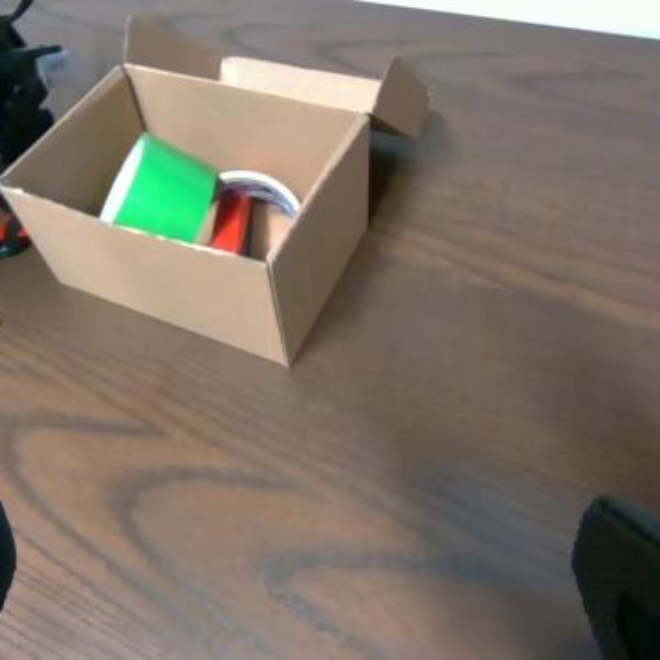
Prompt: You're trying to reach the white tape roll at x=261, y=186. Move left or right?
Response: left

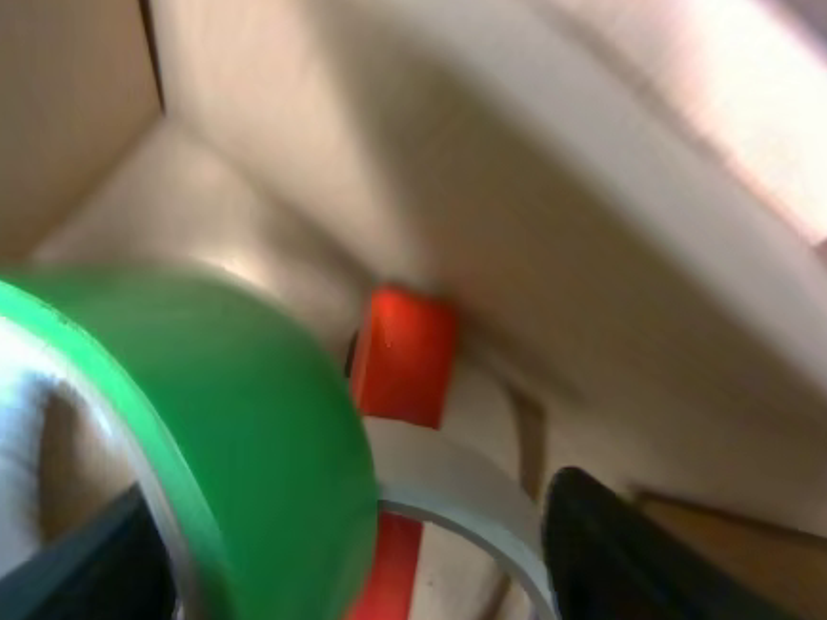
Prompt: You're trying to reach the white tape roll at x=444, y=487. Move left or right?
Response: right

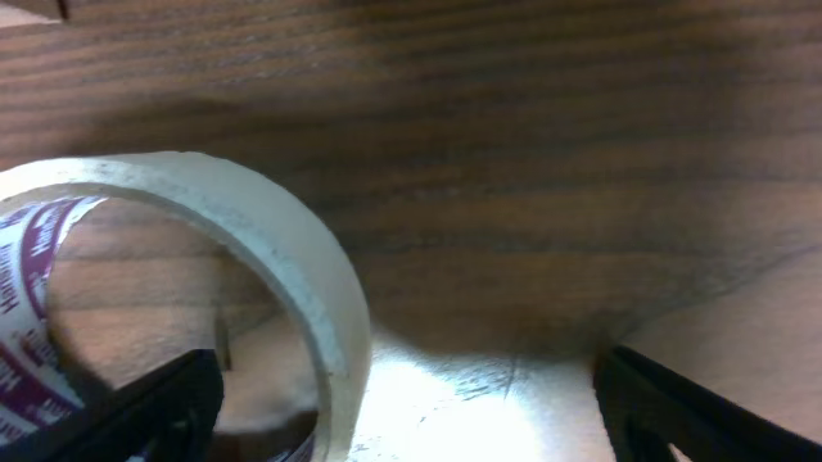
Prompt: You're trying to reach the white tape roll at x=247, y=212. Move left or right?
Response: left

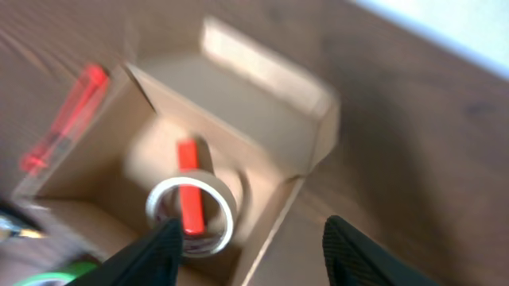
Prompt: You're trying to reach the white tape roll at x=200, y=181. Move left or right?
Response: left

